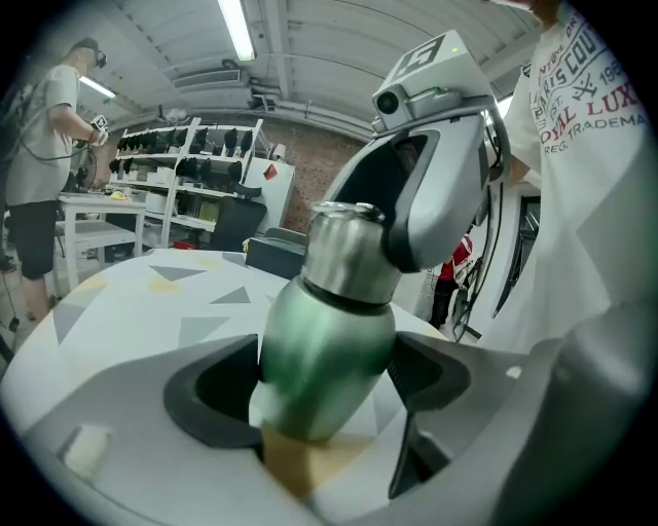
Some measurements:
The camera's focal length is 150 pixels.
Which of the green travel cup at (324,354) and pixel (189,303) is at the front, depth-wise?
The green travel cup at (324,354)
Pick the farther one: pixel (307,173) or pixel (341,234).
Pixel (307,173)
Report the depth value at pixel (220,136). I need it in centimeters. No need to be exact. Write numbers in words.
One hundred forty-six centimetres
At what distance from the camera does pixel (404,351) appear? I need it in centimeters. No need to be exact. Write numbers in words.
Nine centimetres
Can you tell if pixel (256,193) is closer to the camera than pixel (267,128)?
Yes
